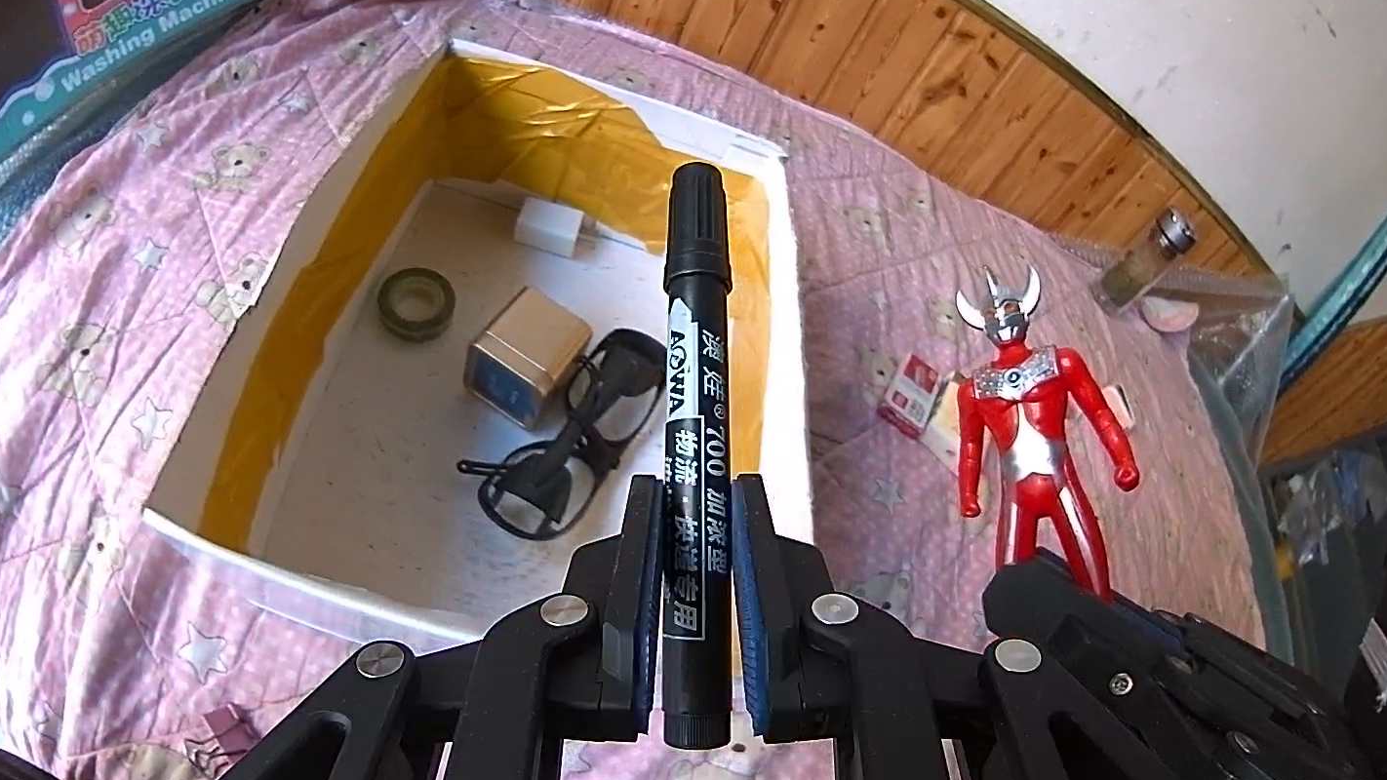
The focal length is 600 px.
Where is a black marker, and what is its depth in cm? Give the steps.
Pixel: (693, 375)
Endpoints: (664, 456), (730, 456)
Apparent size = 730 - 664 = 66 px
Real size ≈ 1.3 cm
Distance from the camera = focal length * real size / apparent size = 600 * 1.3 / 66 = 11.8 cm
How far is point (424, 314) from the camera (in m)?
0.331
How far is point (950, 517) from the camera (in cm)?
39.7
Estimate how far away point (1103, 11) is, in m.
0.521
